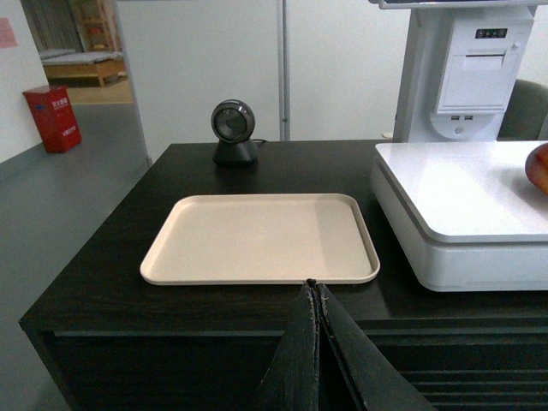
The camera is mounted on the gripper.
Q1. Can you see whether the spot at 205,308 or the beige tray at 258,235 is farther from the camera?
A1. My answer is the beige tray at 258,235.

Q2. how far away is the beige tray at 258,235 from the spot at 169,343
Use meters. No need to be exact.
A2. Approximately 0.19 m.

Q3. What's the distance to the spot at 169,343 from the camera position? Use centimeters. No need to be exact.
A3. 39 cm from the camera.

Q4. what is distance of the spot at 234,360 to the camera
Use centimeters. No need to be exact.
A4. Around 39 cm.

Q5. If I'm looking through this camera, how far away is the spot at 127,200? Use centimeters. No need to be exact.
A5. Around 62 cm.

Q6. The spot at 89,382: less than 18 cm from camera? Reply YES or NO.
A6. NO

